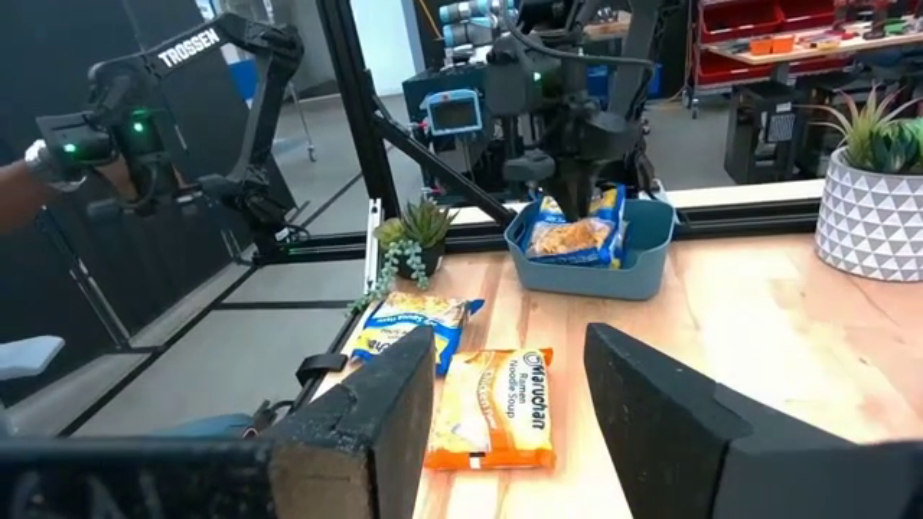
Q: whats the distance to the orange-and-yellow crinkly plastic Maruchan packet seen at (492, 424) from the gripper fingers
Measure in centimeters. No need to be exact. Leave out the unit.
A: 32
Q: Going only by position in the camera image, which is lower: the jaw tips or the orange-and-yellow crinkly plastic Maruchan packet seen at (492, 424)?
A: the orange-and-yellow crinkly plastic Maruchan packet seen at (492, 424)
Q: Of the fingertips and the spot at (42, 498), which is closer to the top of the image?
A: the fingertips
